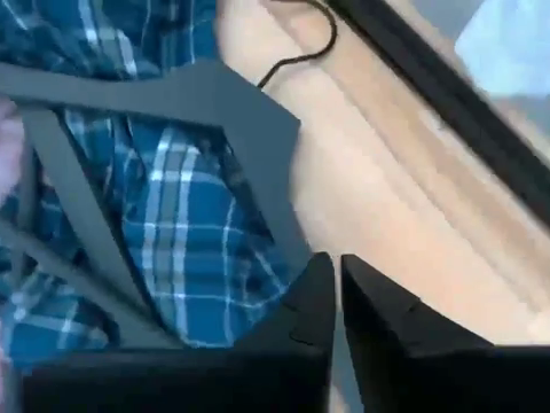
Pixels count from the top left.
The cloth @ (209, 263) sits 7.8 inches from the camera.
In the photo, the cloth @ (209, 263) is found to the left of the gripper.
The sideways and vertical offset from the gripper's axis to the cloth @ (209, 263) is 2.4 inches left and 1.7 inches down.
